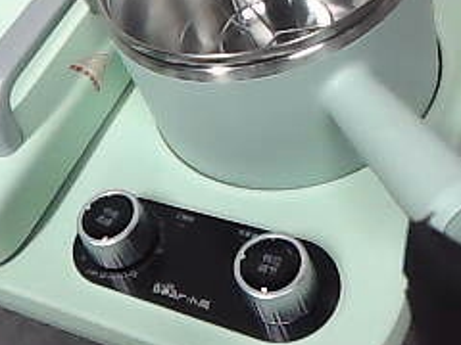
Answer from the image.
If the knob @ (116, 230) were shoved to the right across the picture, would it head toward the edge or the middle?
the middle
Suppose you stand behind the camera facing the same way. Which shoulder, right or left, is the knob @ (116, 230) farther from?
right
